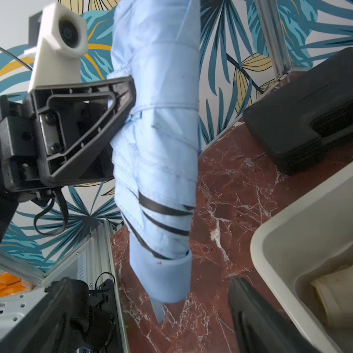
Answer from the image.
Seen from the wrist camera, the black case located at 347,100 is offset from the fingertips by 33.1 cm to the right.
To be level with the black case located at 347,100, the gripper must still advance 29.3 cm.
